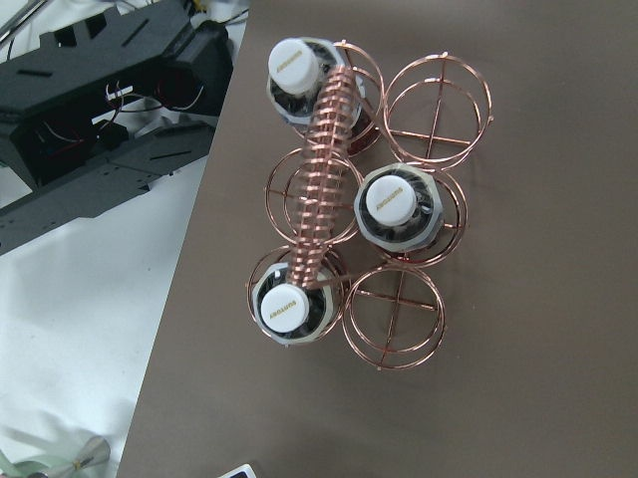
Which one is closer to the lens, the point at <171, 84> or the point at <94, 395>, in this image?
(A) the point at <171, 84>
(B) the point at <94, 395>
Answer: A
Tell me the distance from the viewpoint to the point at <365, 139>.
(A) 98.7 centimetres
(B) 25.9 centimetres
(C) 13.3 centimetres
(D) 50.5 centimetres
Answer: D
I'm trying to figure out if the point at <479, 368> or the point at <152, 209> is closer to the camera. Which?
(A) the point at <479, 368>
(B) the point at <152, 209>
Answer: A
